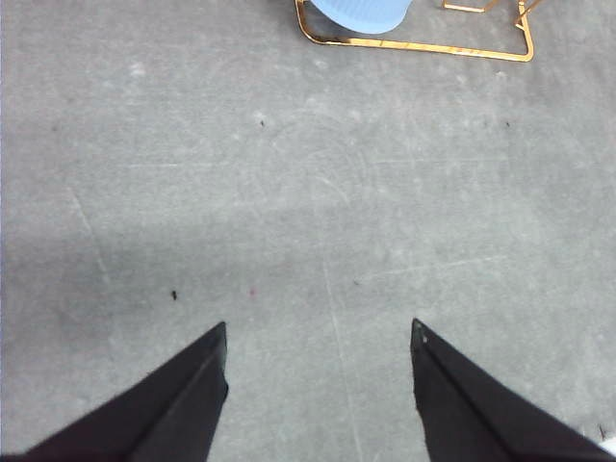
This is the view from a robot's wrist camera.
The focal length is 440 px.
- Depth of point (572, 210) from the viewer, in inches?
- The depth is 14.9 inches.
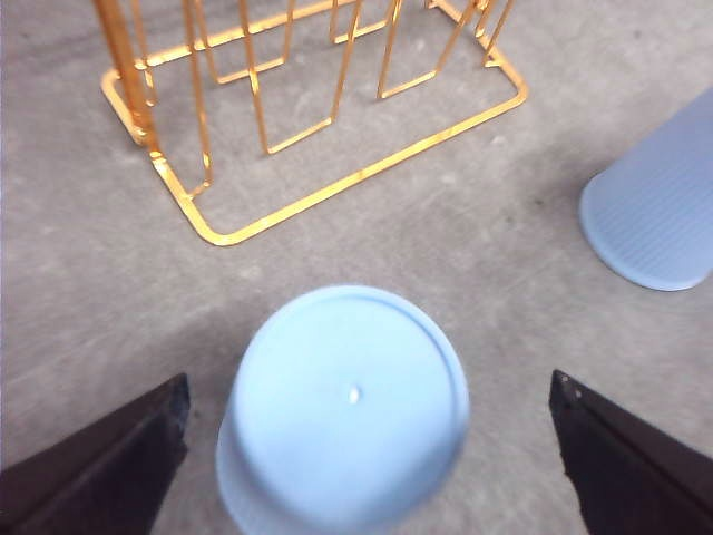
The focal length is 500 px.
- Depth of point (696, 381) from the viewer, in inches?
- The depth is 10.4 inches.
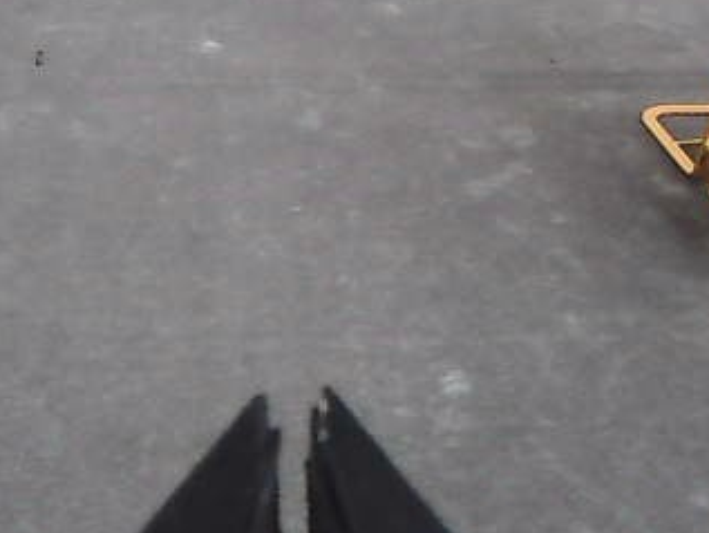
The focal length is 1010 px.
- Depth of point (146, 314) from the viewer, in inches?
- The depth is 12.2 inches.
